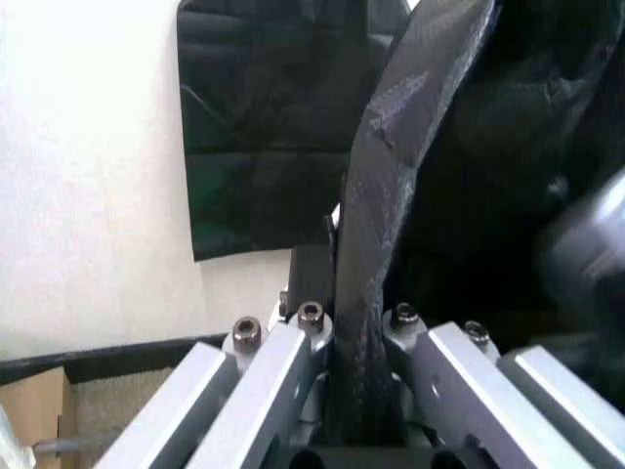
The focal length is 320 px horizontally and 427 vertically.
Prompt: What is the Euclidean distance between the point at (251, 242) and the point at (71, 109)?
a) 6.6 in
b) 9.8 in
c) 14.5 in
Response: b)

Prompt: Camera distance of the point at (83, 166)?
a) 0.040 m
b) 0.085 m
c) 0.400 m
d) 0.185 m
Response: c)

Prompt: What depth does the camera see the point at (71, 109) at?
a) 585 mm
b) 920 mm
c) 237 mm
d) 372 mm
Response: d)

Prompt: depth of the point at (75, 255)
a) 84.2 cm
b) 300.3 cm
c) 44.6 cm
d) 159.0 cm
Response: c)

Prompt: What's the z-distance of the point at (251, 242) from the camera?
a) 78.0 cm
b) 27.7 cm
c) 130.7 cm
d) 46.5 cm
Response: d)

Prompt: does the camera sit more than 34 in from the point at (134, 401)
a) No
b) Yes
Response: a)

